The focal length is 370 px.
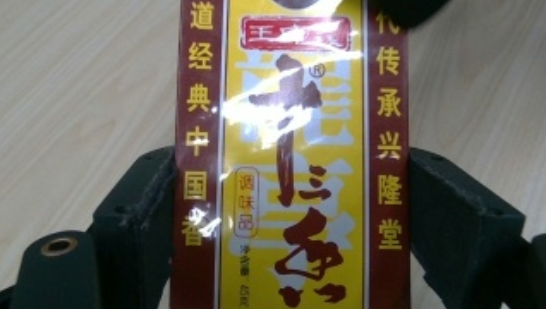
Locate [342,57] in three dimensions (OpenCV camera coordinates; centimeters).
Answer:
(1.6, -2.2, 8.6)

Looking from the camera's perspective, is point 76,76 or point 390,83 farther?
point 76,76

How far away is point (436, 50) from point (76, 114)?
214mm

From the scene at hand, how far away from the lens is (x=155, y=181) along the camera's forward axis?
0.075m

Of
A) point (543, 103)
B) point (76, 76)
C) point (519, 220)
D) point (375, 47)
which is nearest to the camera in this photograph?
point (519, 220)

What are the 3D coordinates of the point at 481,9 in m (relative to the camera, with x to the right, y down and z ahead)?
(0.117, -0.081, 0.212)

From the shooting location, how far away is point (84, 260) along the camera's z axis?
59 mm

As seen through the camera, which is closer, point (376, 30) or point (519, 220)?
point (519, 220)

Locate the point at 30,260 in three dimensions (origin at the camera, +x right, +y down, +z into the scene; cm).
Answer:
(-4.0, 1.7, 5.9)

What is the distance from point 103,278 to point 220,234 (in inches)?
0.98

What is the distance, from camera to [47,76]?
0.250 metres

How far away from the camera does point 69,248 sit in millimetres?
62

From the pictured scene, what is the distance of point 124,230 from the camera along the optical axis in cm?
6.2

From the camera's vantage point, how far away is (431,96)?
18.8cm

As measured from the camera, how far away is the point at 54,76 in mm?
249

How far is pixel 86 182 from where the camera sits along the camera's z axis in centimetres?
19.8

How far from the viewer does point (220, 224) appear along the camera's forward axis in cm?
8.1

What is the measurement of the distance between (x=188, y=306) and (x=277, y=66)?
2.24 inches

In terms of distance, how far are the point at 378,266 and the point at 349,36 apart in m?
0.052

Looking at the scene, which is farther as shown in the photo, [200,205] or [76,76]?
[76,76]

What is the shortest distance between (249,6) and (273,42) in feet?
0.035

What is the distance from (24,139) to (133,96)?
7.3cm

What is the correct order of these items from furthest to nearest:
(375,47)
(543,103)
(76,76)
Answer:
(76,76), (543,103), (375,47)
